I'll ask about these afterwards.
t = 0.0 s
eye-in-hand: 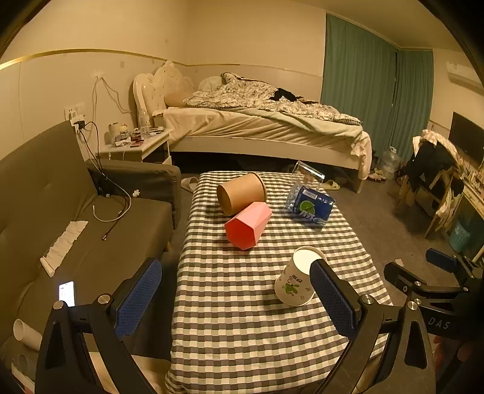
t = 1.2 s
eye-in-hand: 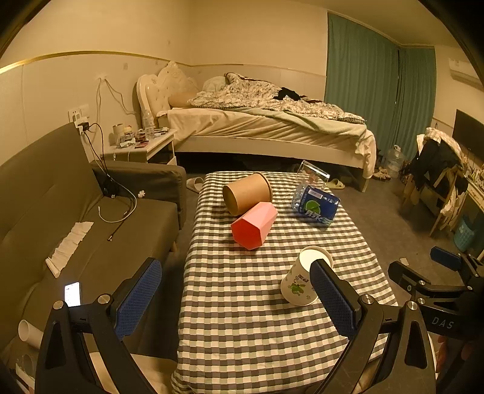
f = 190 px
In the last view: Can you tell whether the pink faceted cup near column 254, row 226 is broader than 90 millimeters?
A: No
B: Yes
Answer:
A
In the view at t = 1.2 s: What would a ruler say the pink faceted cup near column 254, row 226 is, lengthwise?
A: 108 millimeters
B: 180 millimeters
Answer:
A
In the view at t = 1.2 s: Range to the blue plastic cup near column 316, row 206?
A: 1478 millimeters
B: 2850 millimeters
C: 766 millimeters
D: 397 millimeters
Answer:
D
